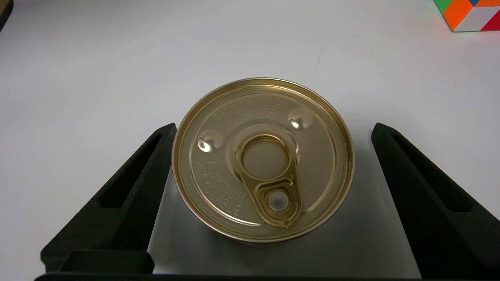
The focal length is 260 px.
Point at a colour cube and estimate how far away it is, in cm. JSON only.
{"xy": [469, 15], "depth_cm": 16.5}
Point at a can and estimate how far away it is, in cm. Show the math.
Location: (263, 153)
Opposite edges: (172, 165), (353, 154)
Span in the image = √((353 − 172)² + (165 − 154)²) = 181 px
Real span ≈ 6.9 cm
Depth = focal length × real span / span in the image = 260 × 6.9 / 181 = 9.9 cm
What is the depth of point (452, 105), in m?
0.155
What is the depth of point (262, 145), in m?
0.098
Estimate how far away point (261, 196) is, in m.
0.089
